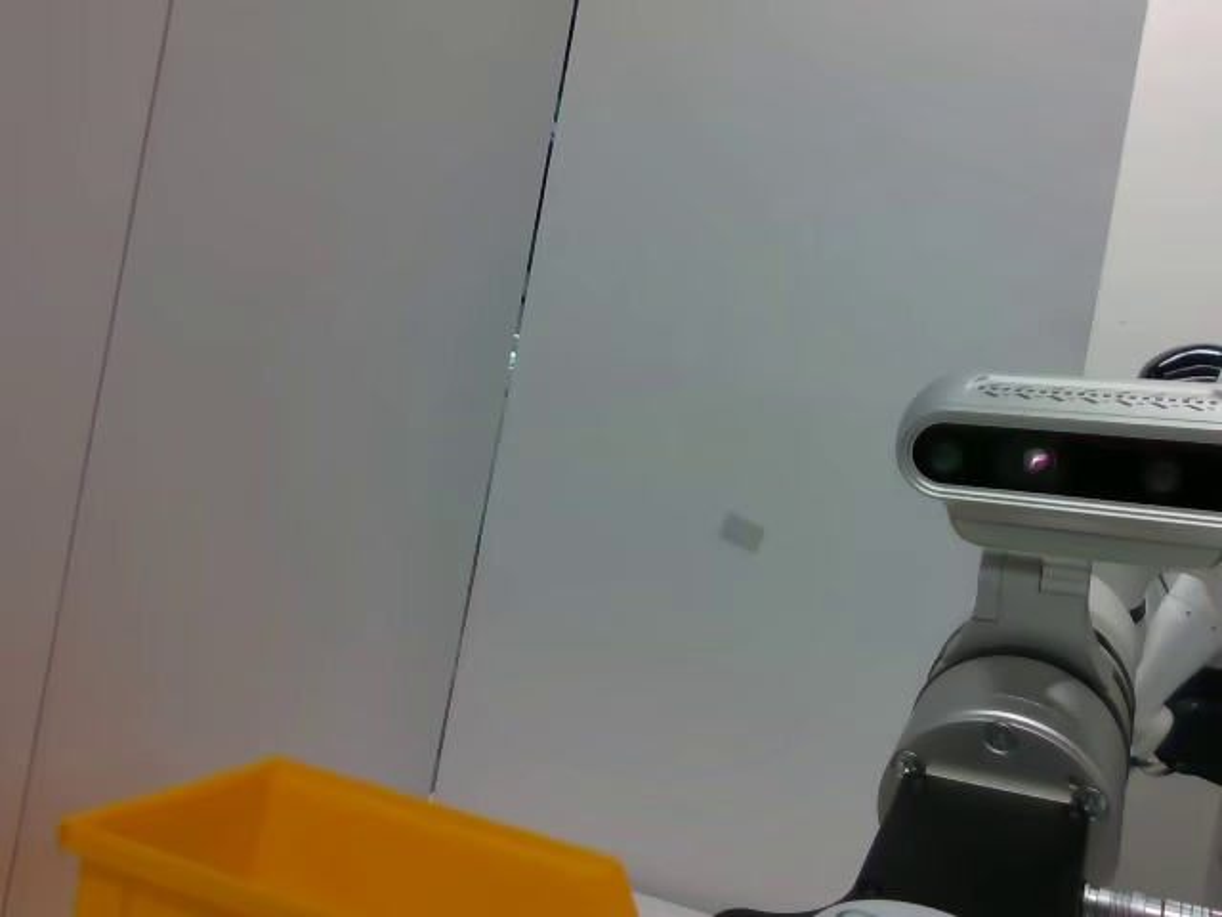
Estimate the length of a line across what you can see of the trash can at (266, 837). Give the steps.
Physical size: about 19.7 cm
Edge pixels: (58, 837), (547, 837)
Size in pixels = 547 - 58 = 489 px
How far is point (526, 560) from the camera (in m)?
0.862
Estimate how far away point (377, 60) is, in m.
0.650
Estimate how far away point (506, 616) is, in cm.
86.5
